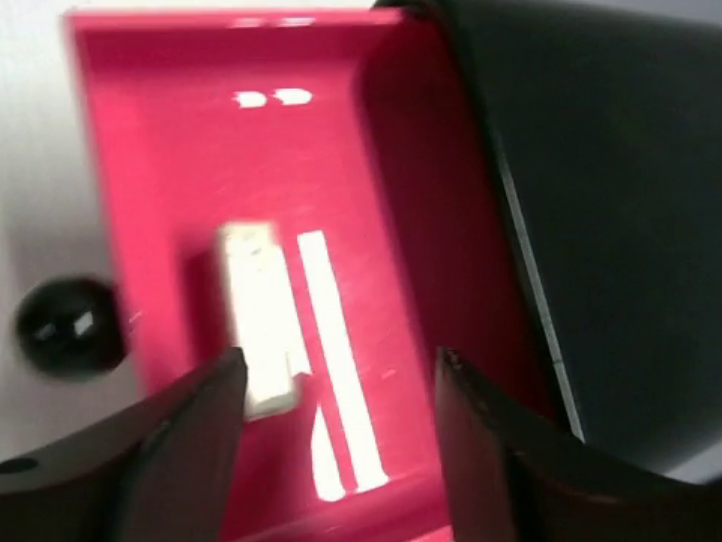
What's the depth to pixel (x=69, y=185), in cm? Roughly 29.3 centimeters.
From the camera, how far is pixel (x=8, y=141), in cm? Roughly 28.4 centimeters.
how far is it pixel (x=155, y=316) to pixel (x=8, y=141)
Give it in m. Roughly 0.176 meters.
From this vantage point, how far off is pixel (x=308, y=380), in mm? Roughly 190 millimeters.
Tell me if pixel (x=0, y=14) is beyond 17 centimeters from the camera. Yes.
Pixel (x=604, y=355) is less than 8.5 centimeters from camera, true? No.
